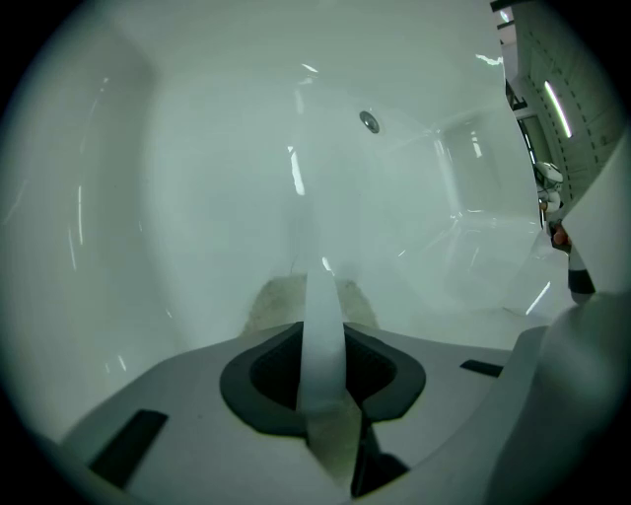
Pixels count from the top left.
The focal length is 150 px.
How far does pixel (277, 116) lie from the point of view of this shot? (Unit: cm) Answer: About 17.9 centimetres.
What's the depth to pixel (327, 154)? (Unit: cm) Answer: About 22.1 centimetres.
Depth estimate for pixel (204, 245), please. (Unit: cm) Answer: About 14.7 centimetres.
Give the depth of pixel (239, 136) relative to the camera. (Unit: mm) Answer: About 158 millimetres.
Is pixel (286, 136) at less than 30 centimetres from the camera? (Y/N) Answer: Y.
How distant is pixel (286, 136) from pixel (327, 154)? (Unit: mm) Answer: About 72 millimetres.
